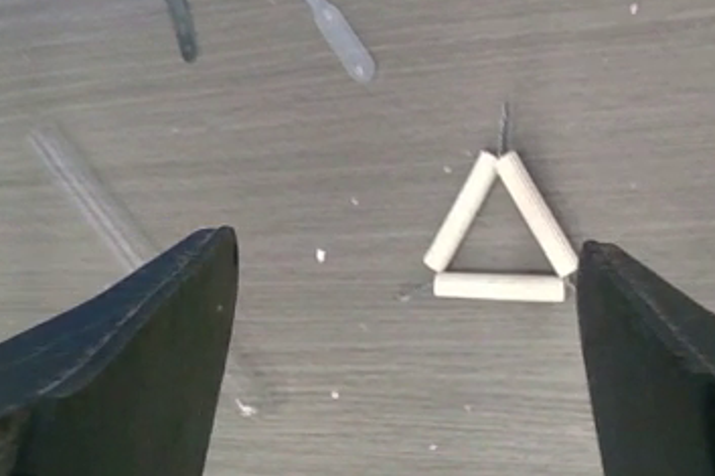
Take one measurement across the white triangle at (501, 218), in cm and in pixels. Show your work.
Actual size ≈ 6.0 cm
Opposite edges: (498, 298), (505, 154)
Size in pixels = sqrt((505 - 498)^2 + (298 - 154)^2) = 144 px
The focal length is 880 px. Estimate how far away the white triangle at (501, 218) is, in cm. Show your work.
Distance from the camera = focal length * actual size / size in pixels = 880 * 6.0 / 144 = 36.7 cm
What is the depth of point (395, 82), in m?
0.392
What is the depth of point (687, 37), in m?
0.357
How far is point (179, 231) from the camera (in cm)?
41.9
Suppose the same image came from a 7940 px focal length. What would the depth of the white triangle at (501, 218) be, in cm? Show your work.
Distance from the camera = focal length * actual size / size in pixels = 7940 * 6.0 / 144 = 330.8 cm
